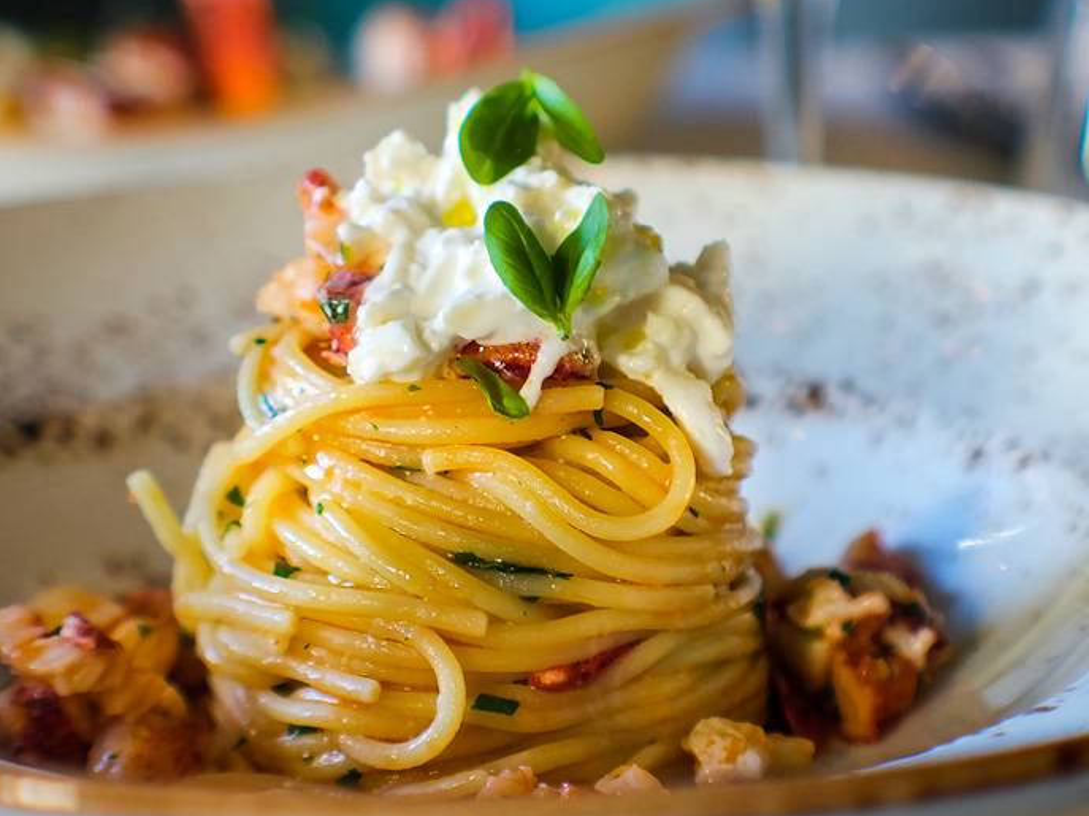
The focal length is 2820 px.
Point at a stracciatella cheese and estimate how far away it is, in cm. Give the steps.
Pixel: (481, 309)
Edge pixels: (344, 205), (731, 357)
Apparent size = √((731 − 344)² + (357 − 205)²) = 416 px
Real size ≈ 5.0 cm
Distance = focal length × real size / apparent size = 2820 × 5.0 / 416 = 33.9 cm
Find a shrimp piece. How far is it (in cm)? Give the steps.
Pixel: (316, 259)
Edge pixels: (290, 319), (328, 175)
Apparent size = √((328 − 290)² + (319 − 175)²) = 149 px
Real size ≈ 1.9 cm
Distance = focal length × real size / apparent size = 2820 × 1.9 / 149 = 36.0 cm
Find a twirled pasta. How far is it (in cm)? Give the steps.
Pixel: (458, 575)
Edge pixels: (159, 537), (753, 613)
Apparent size = √((753 − 159)² + (613 − 537)²) = 599 px
Real size ≈ 7.5 cm
Distance = focal length × real size / apparent size = 2820 × 7.5 / 599 = 35.3 cm
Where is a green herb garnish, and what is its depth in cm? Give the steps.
Pixel: (542, 268)
Edge pixels: (485, 232), (592, 282)
Apparent size = √((592 − 485)² + (282 − 232)²) = 118 px
Real size ≈ 1.4 cm
Distance = focal length × real size / apparent size = 2820 × 1.4 / 118 = 33.5 cm
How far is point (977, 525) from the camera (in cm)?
37.7
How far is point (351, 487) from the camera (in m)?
0.35
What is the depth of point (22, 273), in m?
0.43
